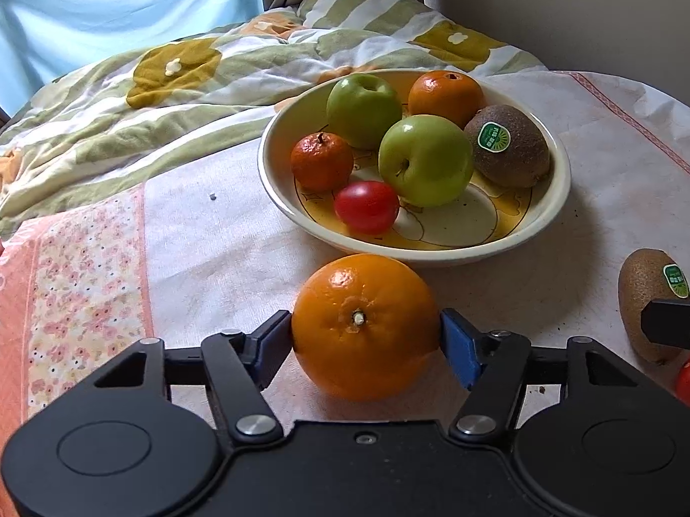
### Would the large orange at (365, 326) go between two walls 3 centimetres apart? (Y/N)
N.

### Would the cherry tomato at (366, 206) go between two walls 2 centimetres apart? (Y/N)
N.

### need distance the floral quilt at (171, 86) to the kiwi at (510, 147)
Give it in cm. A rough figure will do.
Around 78 centimetres.

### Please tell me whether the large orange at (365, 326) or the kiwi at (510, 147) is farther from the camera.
The kiwi.

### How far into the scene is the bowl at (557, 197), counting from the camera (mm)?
Around 188 millimetres.

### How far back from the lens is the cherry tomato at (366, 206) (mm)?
Around 195 millimetres.

